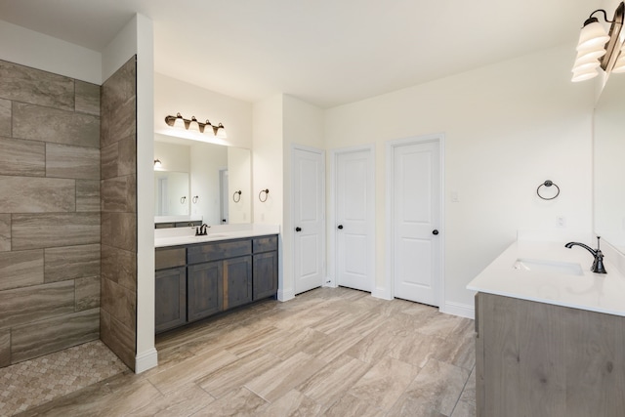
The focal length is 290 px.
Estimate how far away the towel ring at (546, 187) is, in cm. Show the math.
Edge pixels: (535, 190), (560, 190)
Actual span: about 22.3 cm
Span in the image = 560 - 535 = 25 px
Depth = focal length * actual span / span in the image = 290 * 22.3 / 25 = 258.7 cm
